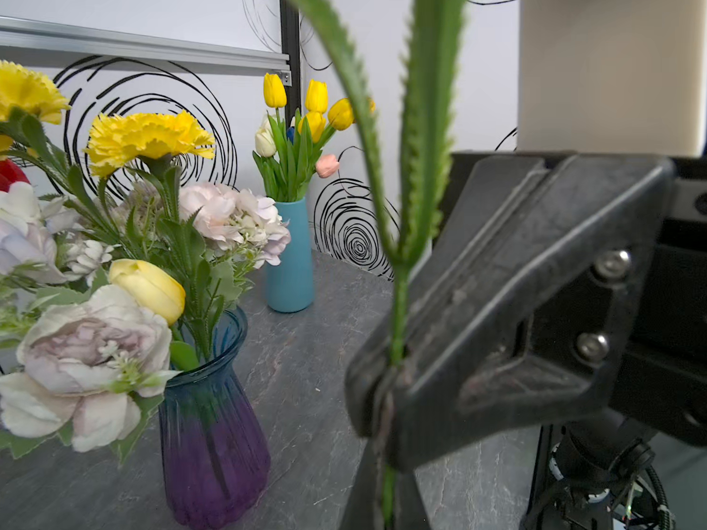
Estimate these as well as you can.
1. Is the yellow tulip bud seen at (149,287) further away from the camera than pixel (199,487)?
no
